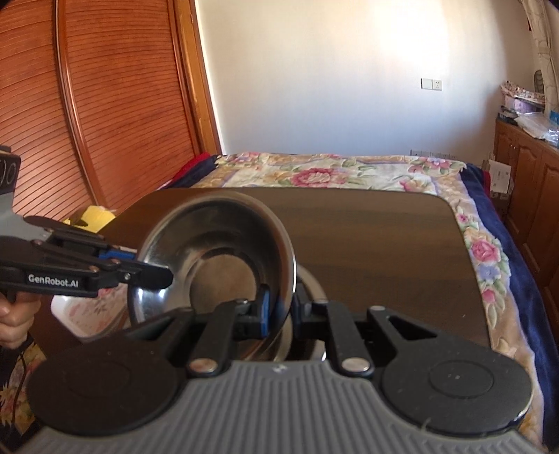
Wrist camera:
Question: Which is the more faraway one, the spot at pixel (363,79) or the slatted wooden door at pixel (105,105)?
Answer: Probably the spot at pixel (363,79).

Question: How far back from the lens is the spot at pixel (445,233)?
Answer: Roughly 30.8cm.

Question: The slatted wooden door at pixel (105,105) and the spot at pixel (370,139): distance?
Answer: It's about 189.4cm.

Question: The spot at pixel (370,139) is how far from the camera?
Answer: It's roughly 196.5cm from the lens.

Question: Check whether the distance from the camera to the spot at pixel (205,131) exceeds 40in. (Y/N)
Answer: Y

